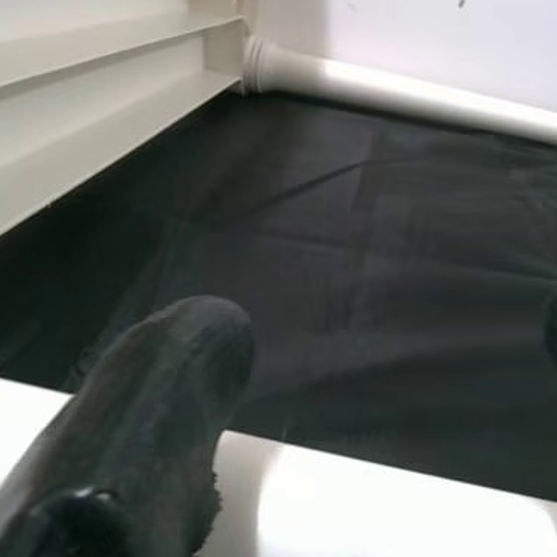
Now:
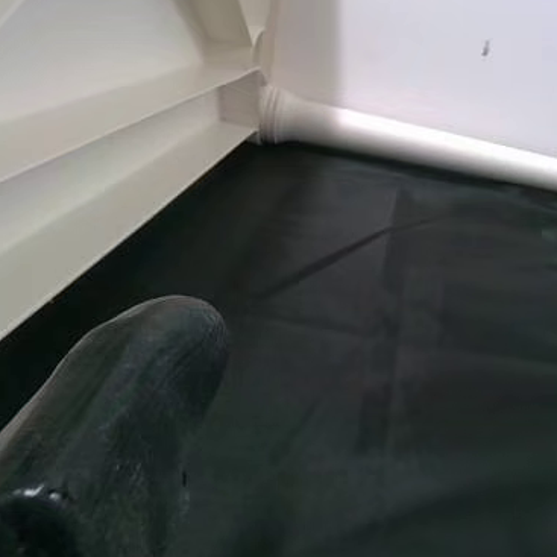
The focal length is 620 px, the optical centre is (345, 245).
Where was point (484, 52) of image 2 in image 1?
[460, 3]
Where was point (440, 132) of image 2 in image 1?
[419, 82]
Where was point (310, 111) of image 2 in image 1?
[293, 61]
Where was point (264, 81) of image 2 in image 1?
[248, 31]
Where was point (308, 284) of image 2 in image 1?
[286, 206]
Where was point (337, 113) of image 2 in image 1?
[321, 63]
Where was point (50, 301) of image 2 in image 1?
[49, 210]
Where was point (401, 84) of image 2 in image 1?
[381, 35]
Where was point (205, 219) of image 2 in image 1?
[191, 152]
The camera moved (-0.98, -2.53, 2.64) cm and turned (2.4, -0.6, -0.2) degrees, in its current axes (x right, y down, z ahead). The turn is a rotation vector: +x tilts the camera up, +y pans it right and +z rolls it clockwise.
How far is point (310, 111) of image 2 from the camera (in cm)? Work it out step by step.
Same point in image 1: (293, 61)
Lens distortion: small
Corrected for the turn = (293, 61) rotated by (-2.4, 0.6, 0.2) degrees = (301, 89)
Parallax in y = 89 - 111 = -22 px
Pixels from centre = 89 - 245 = -156 px
Depth = (focal length × move down - pixels from centre × move ahead) / parallax = (620 × (-2.53) - (-156) × 2.64) / (-22) = (-1568.6 - (-411.84)) / (-22) = -1156.76 / (-22) = 52.6 cm
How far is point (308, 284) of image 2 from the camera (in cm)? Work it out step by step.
Same point in image 1: (286, 206)
Lens distortion: small
Corrected for the turn = (286, 206) rotated by (-2.4, 0.6, 0.2) degrees = (293, 232)
Parallax in y = 232 - 284 = -52 px
Pixels from centre = 232 - 245 = -13 px
Depth = (focal length × move down - pixels from centre × move ahead) / parallax = (620 × (-2.53) - (-13) × 2.64) / (-52) = (-1568.6 - (-34.32)) / (-52) = -1534.28 / (-52) = 29.5 cm
